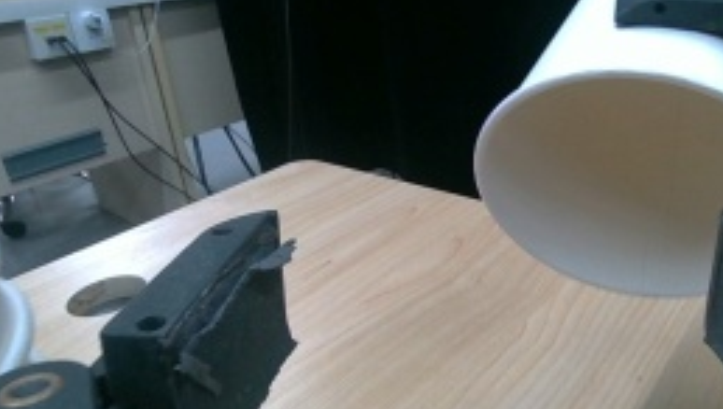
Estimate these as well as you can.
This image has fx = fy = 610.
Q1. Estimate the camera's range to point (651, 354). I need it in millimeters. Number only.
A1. 302

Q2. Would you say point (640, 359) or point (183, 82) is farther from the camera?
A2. point (183, 82)

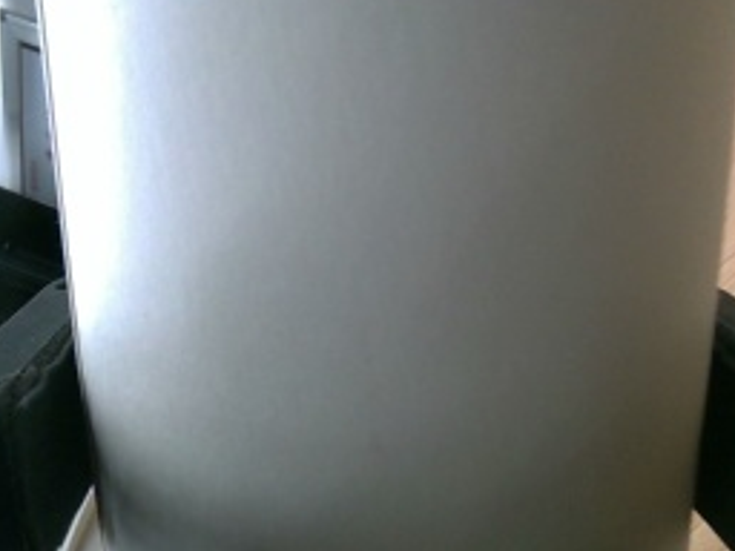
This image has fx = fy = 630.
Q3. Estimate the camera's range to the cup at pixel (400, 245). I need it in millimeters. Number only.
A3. 53

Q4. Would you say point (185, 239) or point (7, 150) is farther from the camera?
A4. point (7, 150)

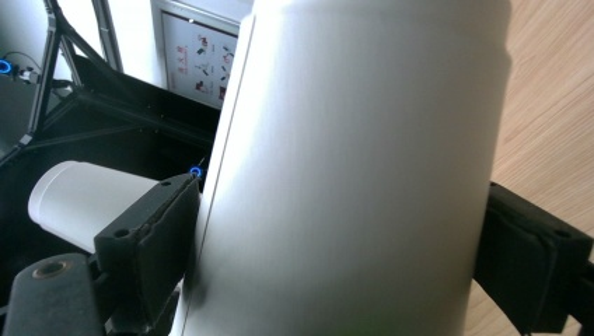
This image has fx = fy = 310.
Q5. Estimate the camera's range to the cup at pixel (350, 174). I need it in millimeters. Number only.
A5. 56

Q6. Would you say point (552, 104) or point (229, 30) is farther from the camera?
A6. point (229, 30)

